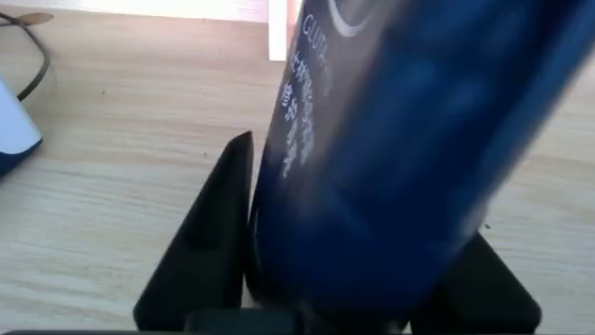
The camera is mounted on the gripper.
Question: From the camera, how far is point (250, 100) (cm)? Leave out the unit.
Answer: 31.2

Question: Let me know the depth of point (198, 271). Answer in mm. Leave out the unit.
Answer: 72

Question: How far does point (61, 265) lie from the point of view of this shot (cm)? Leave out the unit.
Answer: 19.2

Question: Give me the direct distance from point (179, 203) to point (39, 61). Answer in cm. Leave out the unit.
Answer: 28.1

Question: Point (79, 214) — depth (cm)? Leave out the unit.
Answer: 21.8

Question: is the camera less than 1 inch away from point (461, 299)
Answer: no

